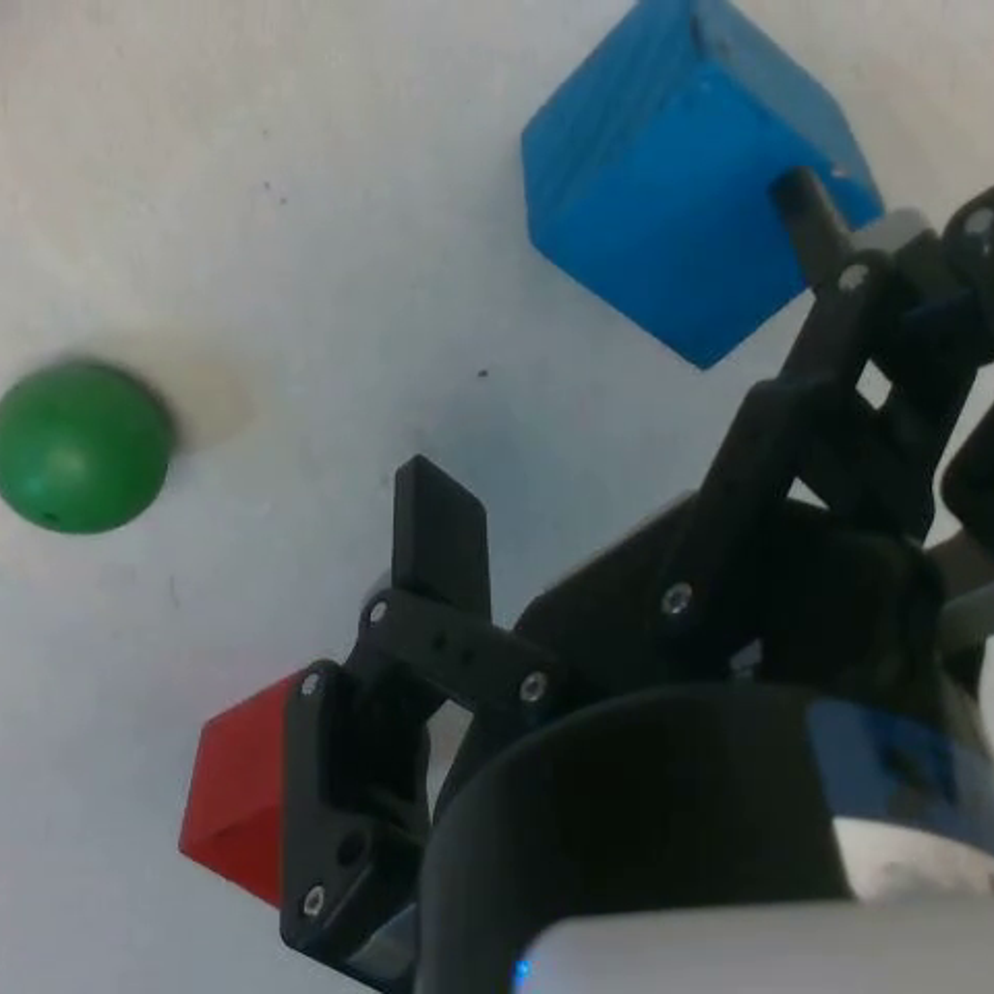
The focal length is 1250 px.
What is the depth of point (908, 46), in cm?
27.0
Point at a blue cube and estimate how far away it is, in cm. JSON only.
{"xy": [688, 179], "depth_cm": 23.6}
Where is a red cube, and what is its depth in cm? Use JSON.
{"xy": [239, 806], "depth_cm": 39.4}
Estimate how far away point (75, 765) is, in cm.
45.5
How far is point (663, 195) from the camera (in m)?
0.24
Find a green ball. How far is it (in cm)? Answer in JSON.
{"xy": [81, 446], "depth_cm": 30.3}
